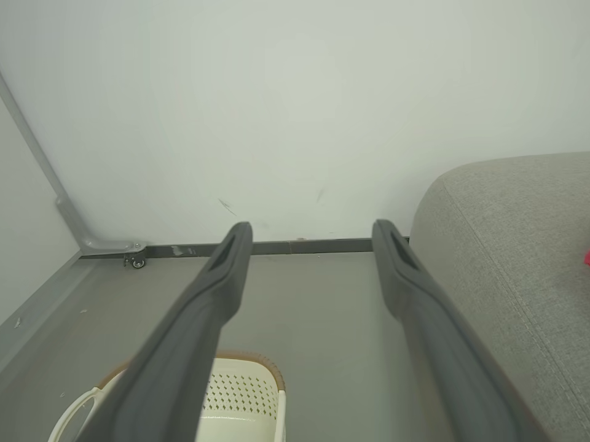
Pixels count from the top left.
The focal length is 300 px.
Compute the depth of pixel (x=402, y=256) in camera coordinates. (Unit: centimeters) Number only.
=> 9.7
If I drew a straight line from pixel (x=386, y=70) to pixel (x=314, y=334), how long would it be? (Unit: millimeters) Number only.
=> 588
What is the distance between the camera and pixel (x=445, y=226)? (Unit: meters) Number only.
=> 0.446
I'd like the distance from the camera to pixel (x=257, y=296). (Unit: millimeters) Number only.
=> 819
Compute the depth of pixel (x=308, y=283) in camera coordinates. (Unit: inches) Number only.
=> 32.8
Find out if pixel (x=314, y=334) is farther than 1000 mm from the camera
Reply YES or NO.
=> NO.
